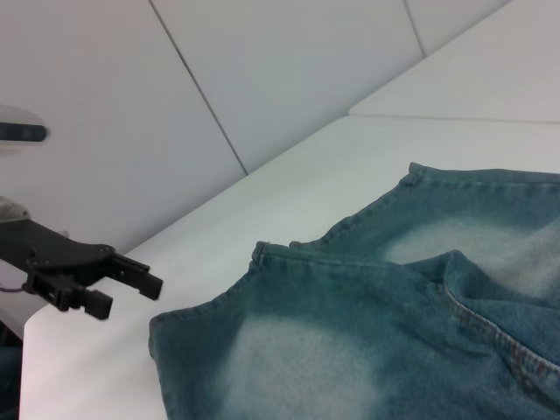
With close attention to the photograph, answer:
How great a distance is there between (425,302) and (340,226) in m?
0.20

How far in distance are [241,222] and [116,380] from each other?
26.1 cm

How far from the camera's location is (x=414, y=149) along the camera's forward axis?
644mm

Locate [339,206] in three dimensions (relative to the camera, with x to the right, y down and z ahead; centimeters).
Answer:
(6.1, -0.5, 60.4)

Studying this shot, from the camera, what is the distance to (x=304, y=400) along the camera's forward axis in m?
0.36

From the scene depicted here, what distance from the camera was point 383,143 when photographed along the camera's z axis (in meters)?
0.71

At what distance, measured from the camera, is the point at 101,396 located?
0.49 meters

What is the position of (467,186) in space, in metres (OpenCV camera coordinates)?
(0.170, -0.023, 0.498)

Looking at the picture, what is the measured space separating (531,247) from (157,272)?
0.46 metres

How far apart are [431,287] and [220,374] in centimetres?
18.7

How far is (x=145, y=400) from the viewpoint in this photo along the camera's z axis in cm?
45.7

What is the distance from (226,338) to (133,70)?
1.466 ft

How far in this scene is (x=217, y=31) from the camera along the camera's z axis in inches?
30.92

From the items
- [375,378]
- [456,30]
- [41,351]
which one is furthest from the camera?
[456,30]

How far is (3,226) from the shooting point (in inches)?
17.74

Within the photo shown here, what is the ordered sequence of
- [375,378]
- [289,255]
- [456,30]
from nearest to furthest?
[375,378] < [289,255] < [456,30]

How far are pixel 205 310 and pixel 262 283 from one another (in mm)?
65

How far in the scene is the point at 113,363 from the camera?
1.770ft

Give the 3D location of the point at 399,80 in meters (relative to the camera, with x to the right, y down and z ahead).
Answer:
(0.196, -0.227, 0.918)

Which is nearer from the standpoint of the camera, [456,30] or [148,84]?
[148,84]

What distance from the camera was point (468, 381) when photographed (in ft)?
0.99

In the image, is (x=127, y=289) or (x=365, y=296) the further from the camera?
(x=127, y=289)

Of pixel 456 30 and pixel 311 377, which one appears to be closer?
pixel 311 377
